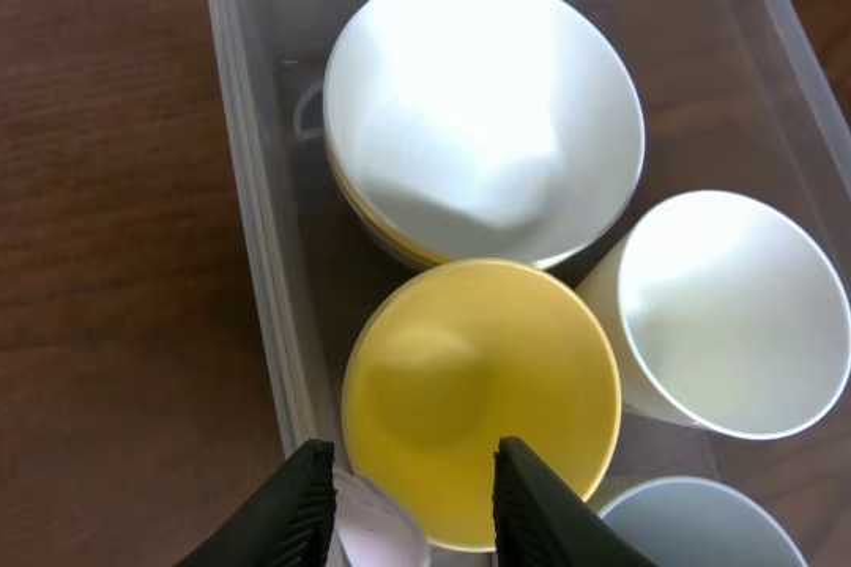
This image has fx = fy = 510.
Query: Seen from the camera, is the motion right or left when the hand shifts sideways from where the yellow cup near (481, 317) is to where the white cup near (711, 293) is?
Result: Right
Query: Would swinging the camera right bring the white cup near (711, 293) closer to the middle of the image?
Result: Yes
